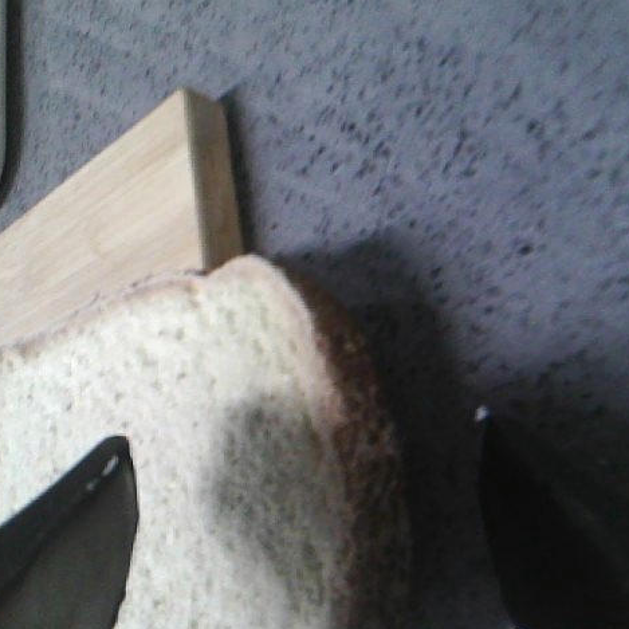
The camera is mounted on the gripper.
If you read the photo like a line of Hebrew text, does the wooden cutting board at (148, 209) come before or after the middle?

after

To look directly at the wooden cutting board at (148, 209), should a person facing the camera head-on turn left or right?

right

